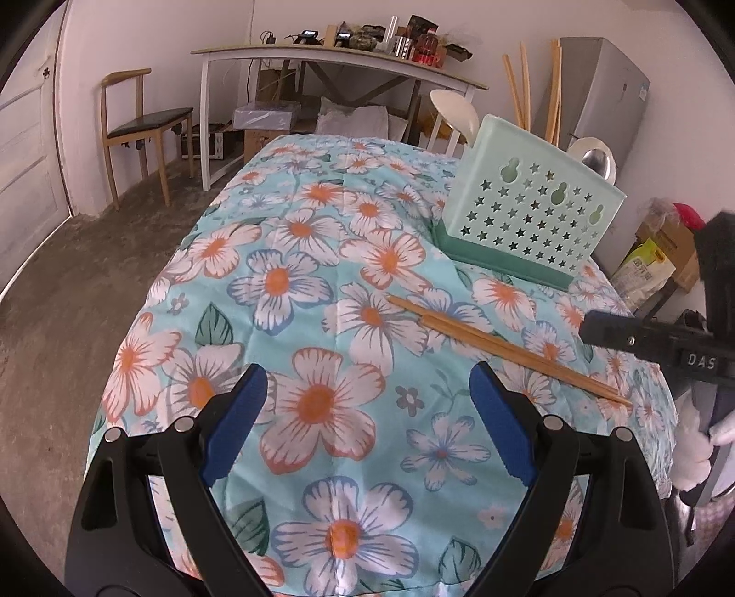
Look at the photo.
Prompt: Tell me how far into the scene pixel column 537, row 97 sits, measured from the camera. No need to be exact.
Response: 63 inches

Prompt: Tell me how much more distant the holder located at column 533, row 211 is than the cloth located at column 294, row 285. No need to be exact.
Response: 2 inches

Prompt: the depth at pixel column 296, row 367? No need to be exact.
Response: 6 inches

Prompt: Let me know the depth of pixel column 138, row 253. No need to be exact.
Response: 32 inches

